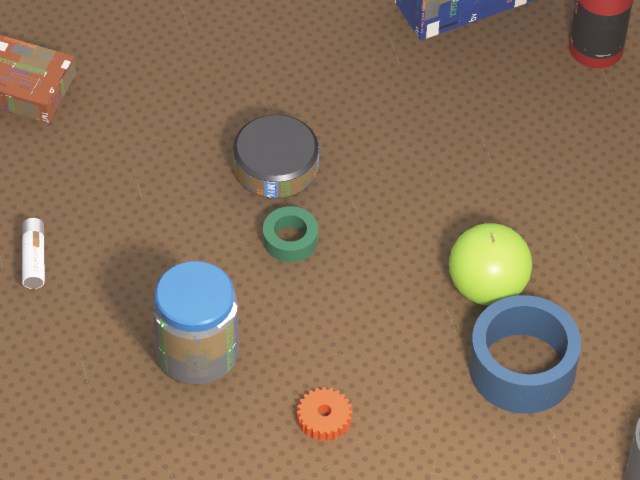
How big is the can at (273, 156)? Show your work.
True size ≈ 8.4 cm
Edge pixels: (233, 156), (318, 156)
Size in pixels = 318 − 233 = 85 px
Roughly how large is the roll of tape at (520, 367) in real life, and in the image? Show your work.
True size ≈ 11.1 cm
Edge pixels: (513, 411), (534, 296)
Size in pixels = √((534 − 513)² + (411 − 296)²) = 117 px
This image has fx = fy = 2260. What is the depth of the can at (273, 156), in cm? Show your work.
Distance from the camera = focal length × true size ÷ size in pixels = 2260 × 8.4 ÷ 85 = 223.3 cm
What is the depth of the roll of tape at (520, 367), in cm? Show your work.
Distance from the camera = focal length × true size ÷ size in pixels = 2260 × 11.1 ÷ 117 = 214.4 cm
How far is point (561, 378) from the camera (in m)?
2.06
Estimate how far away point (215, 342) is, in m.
2.06
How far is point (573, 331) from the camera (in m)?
2.09
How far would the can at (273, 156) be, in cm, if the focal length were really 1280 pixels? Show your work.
Distance from the camera = focal length × true size ÷ size in pixels = 1280 × 8.4 ÷ 85 = 126.5 cm
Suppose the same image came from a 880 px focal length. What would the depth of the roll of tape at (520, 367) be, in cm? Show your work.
Distance from the camera = focal length × true size ÷ size in pixels = 880 × 11.1 ÷ 117 = 83.5 cm
